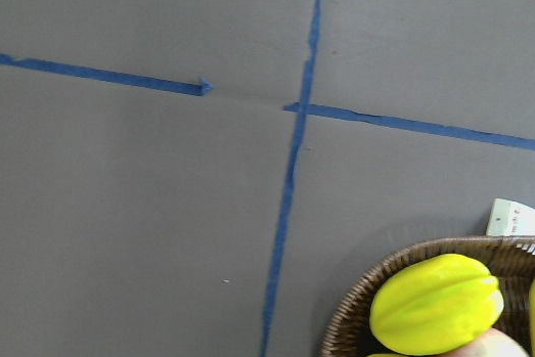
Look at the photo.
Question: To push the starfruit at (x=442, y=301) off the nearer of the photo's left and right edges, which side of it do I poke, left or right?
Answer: Left

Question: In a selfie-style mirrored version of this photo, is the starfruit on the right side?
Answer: No

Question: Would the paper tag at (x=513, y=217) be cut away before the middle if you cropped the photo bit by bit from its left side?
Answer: No

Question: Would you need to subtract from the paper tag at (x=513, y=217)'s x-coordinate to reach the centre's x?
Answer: Yes

